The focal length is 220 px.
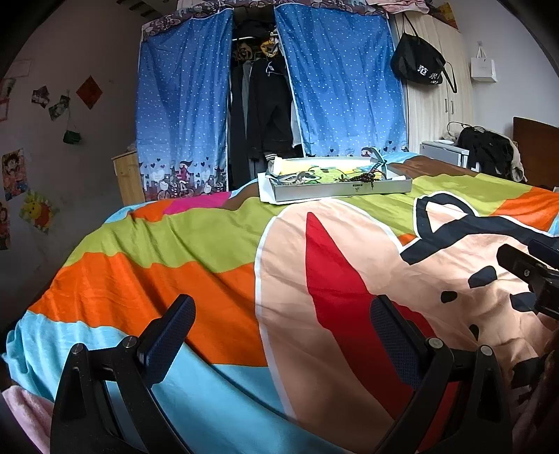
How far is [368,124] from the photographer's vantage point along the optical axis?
1.004 metres

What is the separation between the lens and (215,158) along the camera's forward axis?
1084 millimetres

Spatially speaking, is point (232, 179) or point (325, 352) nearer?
point (325, 352)

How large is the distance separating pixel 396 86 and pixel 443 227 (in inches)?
41.46

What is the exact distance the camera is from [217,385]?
159 mm

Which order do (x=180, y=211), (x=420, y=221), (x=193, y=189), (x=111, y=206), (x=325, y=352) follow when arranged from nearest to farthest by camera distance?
(x=325, y=352)
(x=420, y=221)
(x=180, y=211)
(x=193, y=189)
(x=111, y=206)

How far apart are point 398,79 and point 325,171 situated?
0.971 meters

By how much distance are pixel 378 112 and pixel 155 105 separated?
1.296 meters

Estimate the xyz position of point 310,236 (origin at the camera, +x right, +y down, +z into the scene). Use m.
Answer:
(0.055, 0.002, 0.390)

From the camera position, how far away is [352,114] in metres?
1.008

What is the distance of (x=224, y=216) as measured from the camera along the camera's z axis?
464mm

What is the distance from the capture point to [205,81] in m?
0.890

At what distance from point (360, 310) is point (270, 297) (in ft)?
0.435

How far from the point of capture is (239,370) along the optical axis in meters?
0.181

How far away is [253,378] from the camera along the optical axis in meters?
0.173

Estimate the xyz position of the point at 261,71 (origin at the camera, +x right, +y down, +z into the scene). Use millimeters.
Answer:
(-110, -918, 937)

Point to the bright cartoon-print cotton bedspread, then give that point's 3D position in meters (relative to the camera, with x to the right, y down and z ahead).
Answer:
(168, 279), at (-0.186, 0.074, 0.315)

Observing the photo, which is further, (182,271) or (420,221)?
(420,221)
